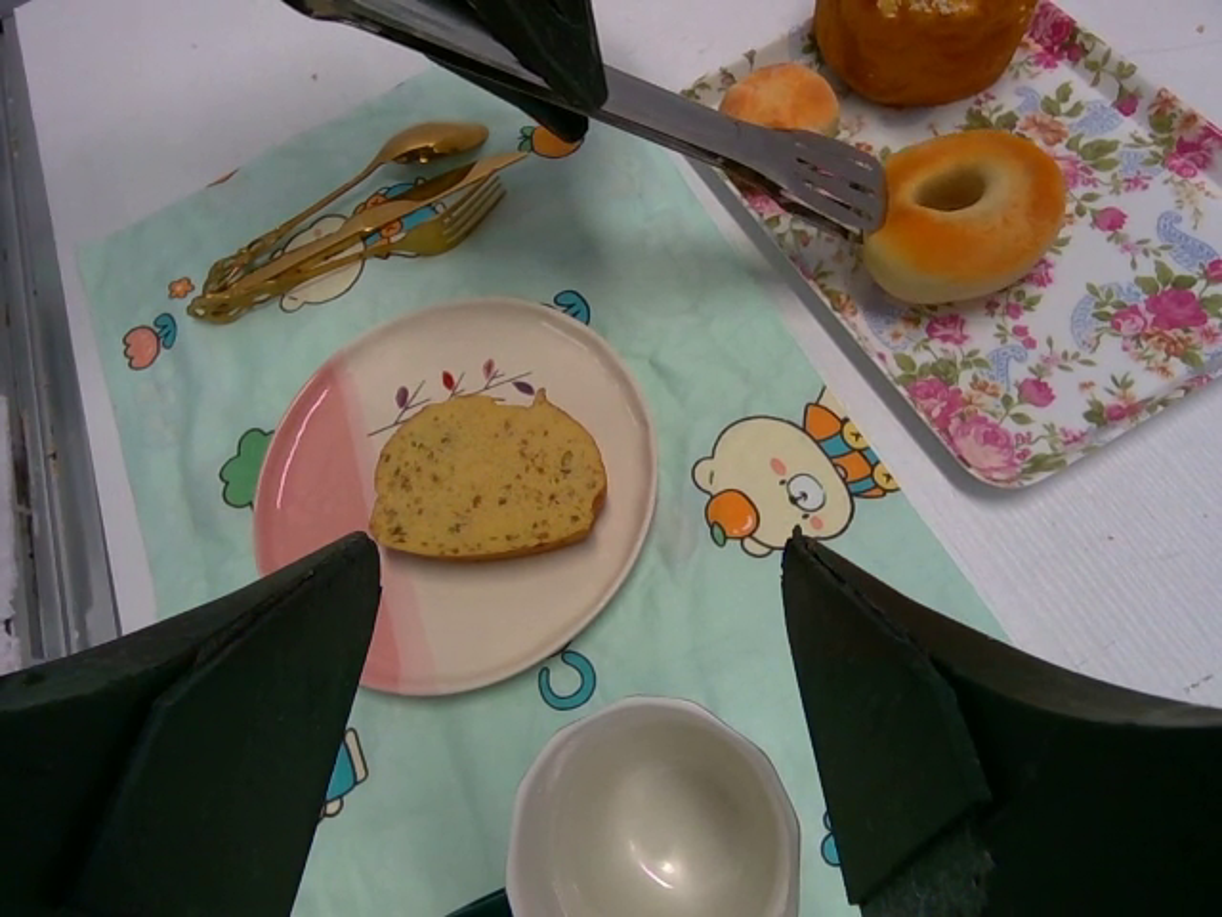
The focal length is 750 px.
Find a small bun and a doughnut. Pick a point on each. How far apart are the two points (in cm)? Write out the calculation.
Small bun: at (774, 98), depth ≈ 39.3 cm
Doughnut: at (961, 213), depth ≈ 33.8 cm
Difference across the image ≈ 10.8 cm
Depth difference = 39.3 - 33.8 = 5.5 cm
Straight-line distance = sqrt(difference across the image^2 + depth difference^2) = sqrt(10.8^2 + 5.5^2) = 12.1 cm
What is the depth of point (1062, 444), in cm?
33.5
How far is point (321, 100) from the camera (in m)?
0.513
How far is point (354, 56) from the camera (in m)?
0.525
